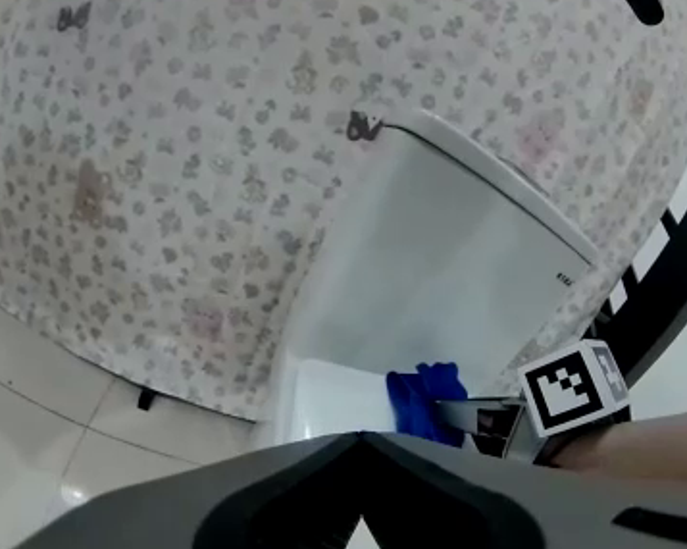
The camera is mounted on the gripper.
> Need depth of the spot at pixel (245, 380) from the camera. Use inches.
Approximately 25.6in.
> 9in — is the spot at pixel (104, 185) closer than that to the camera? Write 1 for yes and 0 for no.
0
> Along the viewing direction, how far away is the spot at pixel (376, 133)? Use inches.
Approximately 18.0in.
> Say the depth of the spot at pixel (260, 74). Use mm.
Approximately 403mm.
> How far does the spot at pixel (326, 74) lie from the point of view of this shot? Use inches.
Approximately 16.1in.
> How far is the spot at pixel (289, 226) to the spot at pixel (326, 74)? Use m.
Approximately 0.261m.
